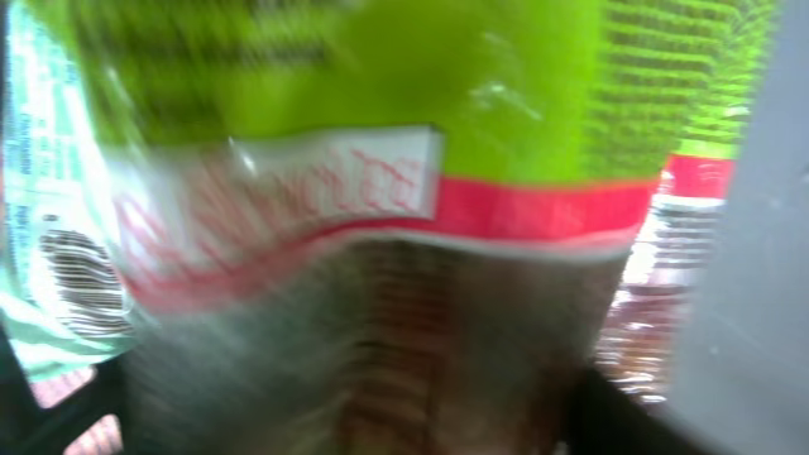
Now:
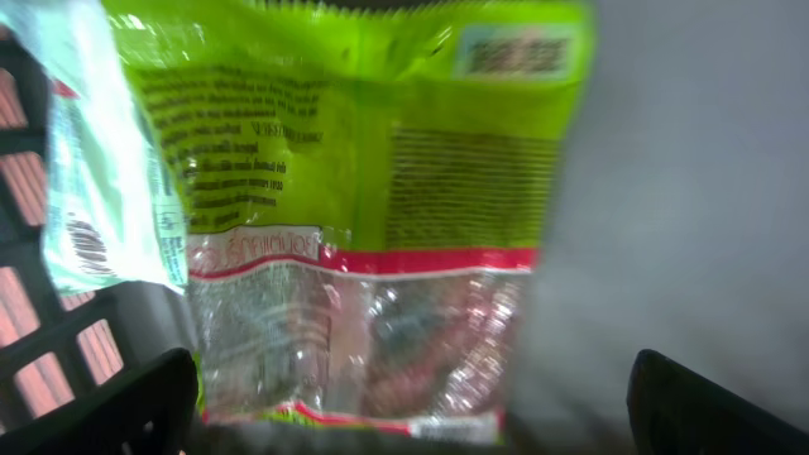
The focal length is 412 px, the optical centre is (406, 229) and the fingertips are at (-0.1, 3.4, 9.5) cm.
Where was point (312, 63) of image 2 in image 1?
out of view
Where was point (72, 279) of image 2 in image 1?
[53, 349]
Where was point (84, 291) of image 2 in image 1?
[74, 368]
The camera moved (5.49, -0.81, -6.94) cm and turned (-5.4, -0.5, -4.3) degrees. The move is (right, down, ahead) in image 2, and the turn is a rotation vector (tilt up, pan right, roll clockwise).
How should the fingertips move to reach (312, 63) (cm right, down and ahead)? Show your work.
Same point in image 1: out of view, so can't triangulate
Depth by eye ≈ 14.2 cm
Right of the camera = (x - centre x) * depth / focal length = (312 - 406) * 14.2 / 412 = -3.2 cm
Down from the camera = (y - centre y) * depth / focal length = (63 - 229) * 14.2 / 412 = -5.7 cm
From the fingertips = (right, down, depth) - fingertips = (-3.2, -5.7, 14.2) - (-0.1, 3.4, 9.5) = (-3.1, -9.1, 4.7) cm
Between the fingers? no
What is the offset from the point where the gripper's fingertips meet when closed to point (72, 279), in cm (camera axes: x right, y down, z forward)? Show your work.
Same point in image 1: (53, 349)
Lens distortion: small, but there's too little parallax to triangulate reliably
Depth by eye ≈ 15.5 cm
Right of the camera ≈ -12.8 cm
Down from the camera ≈ 1.9 cm
From the fingertips = (right, down, depth) - fingertips = (-12.8, 1.9, 15.5) - (-0.1, 3.4, 9.5) = (-12.7, -1.5, 6.0) cm
Between the fingers? no
